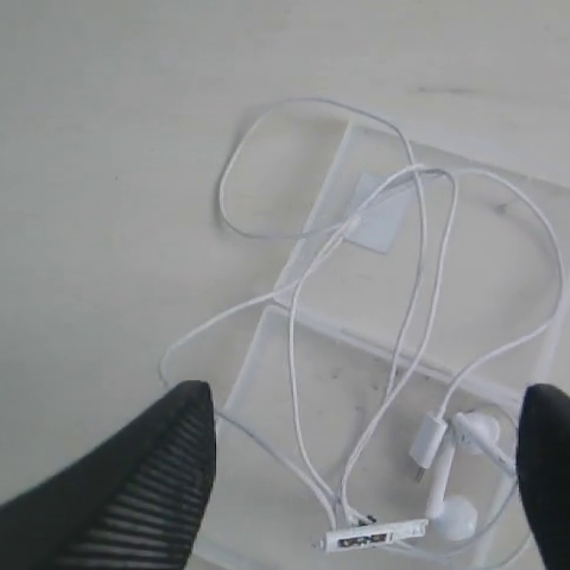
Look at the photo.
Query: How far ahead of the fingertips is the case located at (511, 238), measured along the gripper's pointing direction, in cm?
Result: Around 13.1cm to go.
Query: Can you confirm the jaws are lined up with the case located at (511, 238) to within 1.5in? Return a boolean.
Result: false
